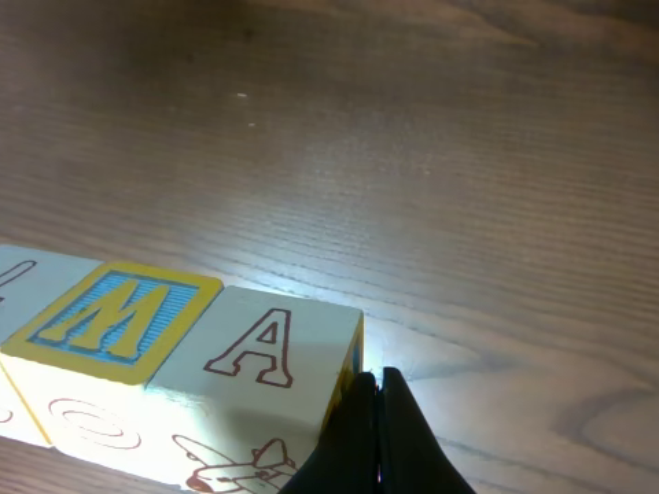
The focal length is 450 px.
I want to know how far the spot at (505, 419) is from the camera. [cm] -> I'd say 26.6 centimetres.
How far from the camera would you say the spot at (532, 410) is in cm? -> Looks like 26.2 centimetres.
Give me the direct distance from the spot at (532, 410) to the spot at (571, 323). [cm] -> Roughly 6.0 centimetres.
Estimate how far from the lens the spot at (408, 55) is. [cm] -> About 24.6 centimetres.
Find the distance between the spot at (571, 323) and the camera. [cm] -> I'd estimate 25.0 centimetres.
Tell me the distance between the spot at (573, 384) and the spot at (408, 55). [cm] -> Approximately 21.6 centimetres.
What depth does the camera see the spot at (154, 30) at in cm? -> It's about 27.1 centimetres away.
